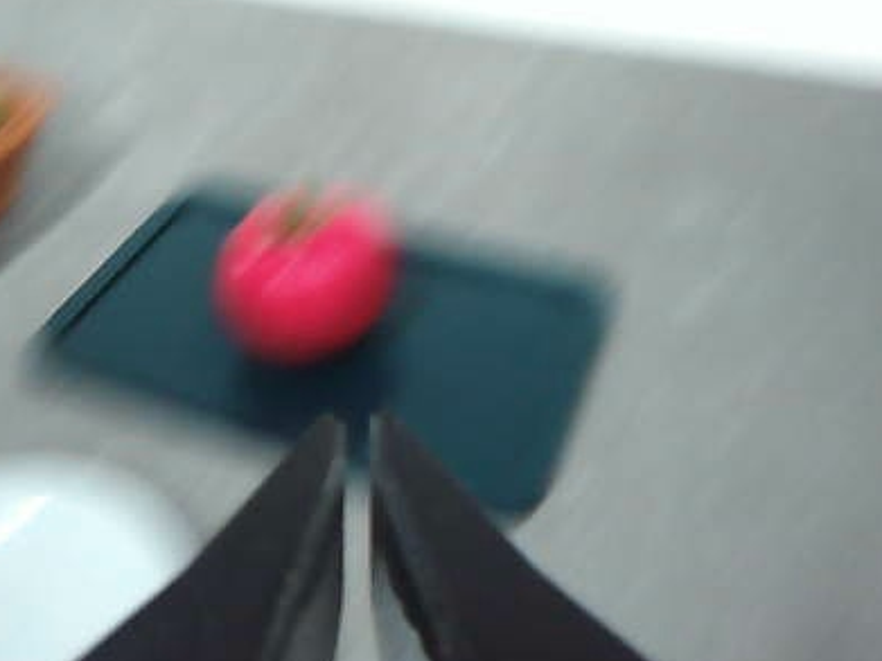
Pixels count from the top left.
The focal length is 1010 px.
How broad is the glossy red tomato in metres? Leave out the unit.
0.087
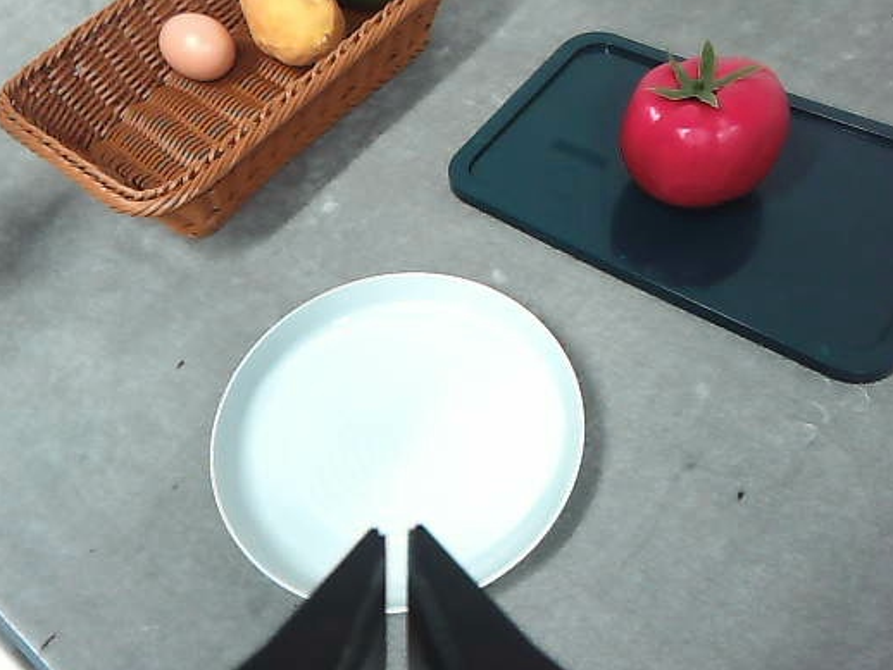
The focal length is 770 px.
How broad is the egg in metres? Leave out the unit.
0.052
